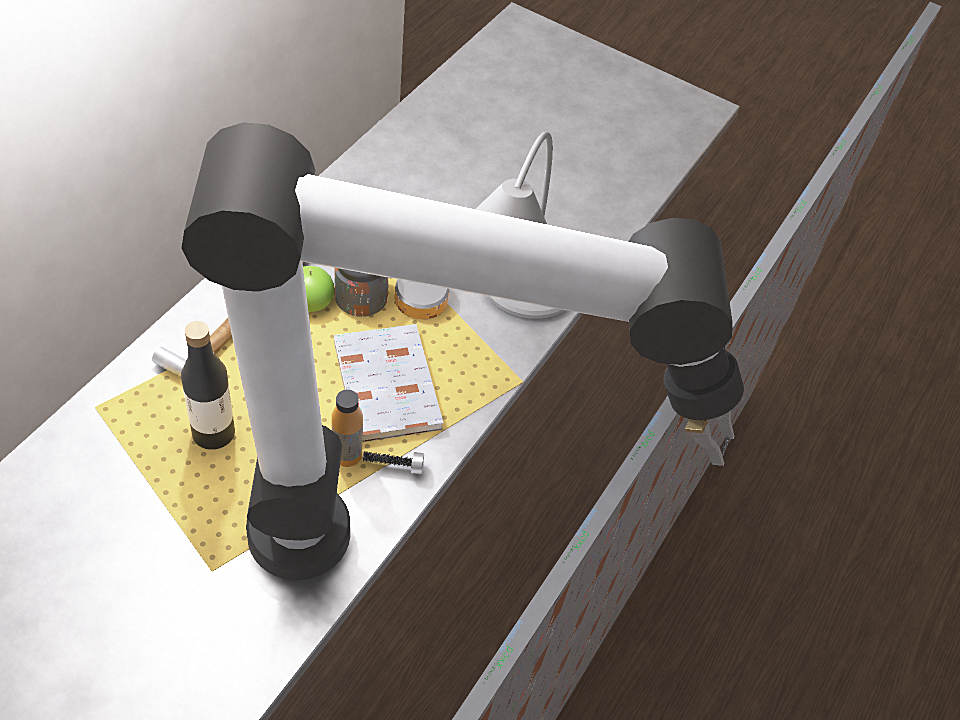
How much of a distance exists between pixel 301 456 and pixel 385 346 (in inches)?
16.94

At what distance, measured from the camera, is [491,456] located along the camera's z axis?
99.92 inches

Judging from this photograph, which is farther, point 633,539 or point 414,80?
point 414,80

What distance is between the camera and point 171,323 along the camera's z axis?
67.42 inches

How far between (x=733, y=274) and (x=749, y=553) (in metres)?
0.826

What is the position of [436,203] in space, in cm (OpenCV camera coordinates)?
(-4.1, -14.9, 106.9)

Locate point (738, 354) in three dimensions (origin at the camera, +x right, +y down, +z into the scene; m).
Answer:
(0.386, -0.008, 1.676)

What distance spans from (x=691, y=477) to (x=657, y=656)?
0.387 metres

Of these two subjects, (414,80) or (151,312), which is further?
(414,80)

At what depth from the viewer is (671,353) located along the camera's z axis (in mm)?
1165

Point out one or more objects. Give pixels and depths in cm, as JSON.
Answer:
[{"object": "bottle", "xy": [206, 390], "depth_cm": 147.2}, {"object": "can", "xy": [420, 299], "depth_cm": 174.0}]

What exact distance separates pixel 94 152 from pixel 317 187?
947 millimetres

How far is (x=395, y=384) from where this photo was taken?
1.658m

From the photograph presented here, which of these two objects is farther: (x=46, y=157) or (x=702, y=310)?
(x=46, y=157)

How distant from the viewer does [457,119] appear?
81.13 inches

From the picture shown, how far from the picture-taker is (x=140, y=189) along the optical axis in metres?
1.970

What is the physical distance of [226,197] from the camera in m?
0.961

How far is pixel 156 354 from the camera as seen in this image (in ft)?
5.386
